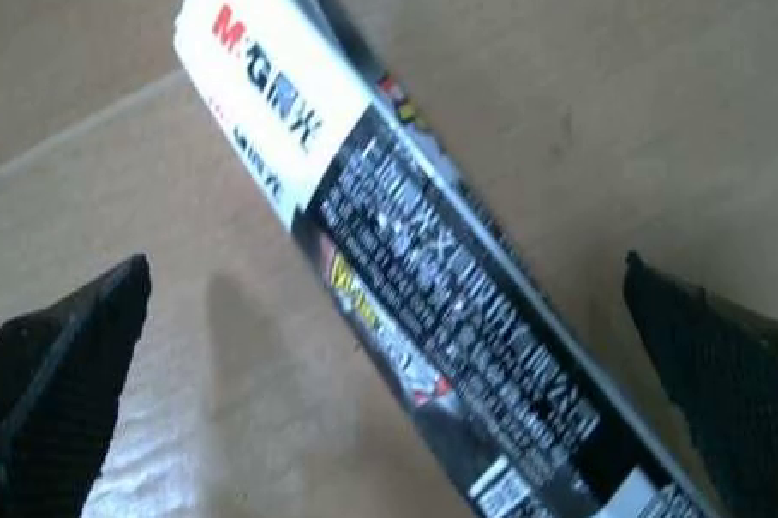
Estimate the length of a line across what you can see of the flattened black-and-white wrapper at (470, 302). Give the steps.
Physical size: about 3.6 cm
Edge pixels: (380, 369), (522, 264)
Size in the image = sqrt((522 - 380)^2 + (369 - 264)^2) = 177 px
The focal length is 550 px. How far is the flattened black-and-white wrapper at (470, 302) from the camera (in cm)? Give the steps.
Depth = focal length * physical size / size in the image = 550 * 3.6 / 177 = 11.2 cm
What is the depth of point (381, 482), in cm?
13.8
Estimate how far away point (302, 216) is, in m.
0.118
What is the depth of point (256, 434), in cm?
13.9
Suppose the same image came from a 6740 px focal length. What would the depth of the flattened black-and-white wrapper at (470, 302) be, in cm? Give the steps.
Depth = focal length * physical size / size in the image = 6740 * 3.6 / 177 = 137.1 cm
